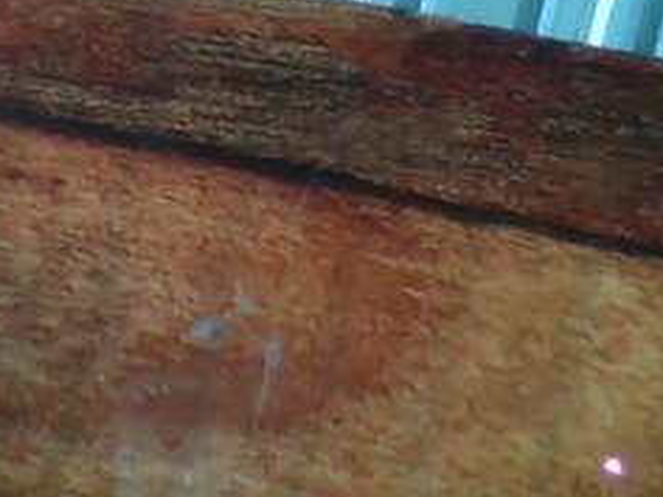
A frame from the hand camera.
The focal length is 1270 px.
real distance the surface at (293, 240) to the surface at (125, 183) (cm) ... 6.0
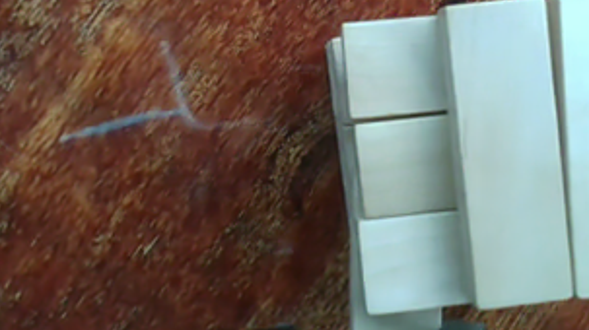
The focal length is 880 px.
real distance the surface at (553, 115) to the surface at (88, 309) (cm) ... 18.4
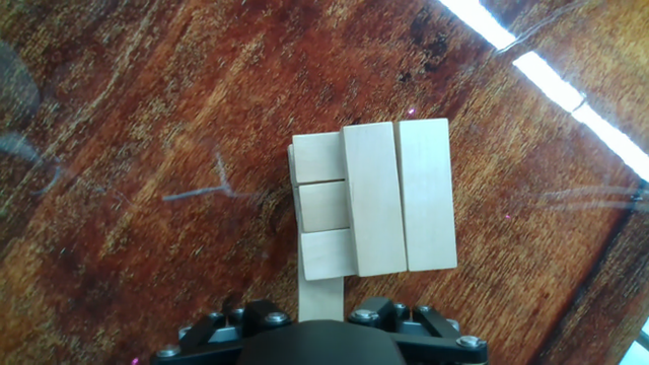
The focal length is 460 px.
real distance the surface at (78, 259) to the surface at (353, 191) (cm) ... 20.5
